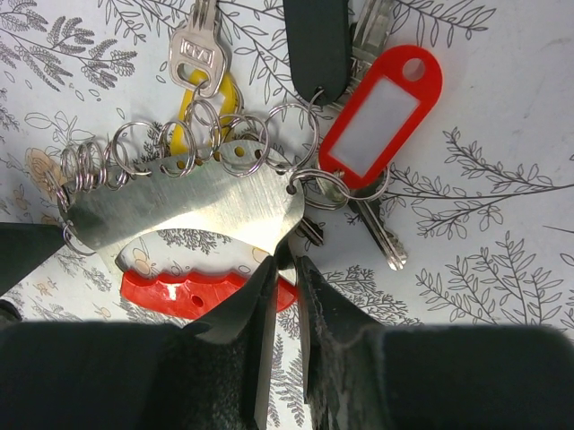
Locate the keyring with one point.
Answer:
[202, 204]

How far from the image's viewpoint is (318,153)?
123 mm

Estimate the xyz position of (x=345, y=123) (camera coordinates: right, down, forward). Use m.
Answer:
(0.018, -0.031, 0.114)

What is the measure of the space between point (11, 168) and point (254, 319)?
0.695ft

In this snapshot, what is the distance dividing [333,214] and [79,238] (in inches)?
5.86

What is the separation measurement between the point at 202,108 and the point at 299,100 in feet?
0.137

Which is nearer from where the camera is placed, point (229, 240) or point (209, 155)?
point (209, 155)

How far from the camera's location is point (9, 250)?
0.680 feet

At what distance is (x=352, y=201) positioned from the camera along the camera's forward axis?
0.129 metres

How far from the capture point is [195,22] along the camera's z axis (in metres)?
0.125

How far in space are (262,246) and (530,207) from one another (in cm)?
9.9

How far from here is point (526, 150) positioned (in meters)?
0.102

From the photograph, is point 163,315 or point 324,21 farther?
point 163,315

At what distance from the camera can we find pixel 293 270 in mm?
154

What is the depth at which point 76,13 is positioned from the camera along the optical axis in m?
0.144

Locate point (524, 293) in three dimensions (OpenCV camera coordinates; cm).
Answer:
(8.1, 2.6, 12.0)

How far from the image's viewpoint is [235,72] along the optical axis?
0.127m

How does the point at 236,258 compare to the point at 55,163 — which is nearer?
the point at 236,258
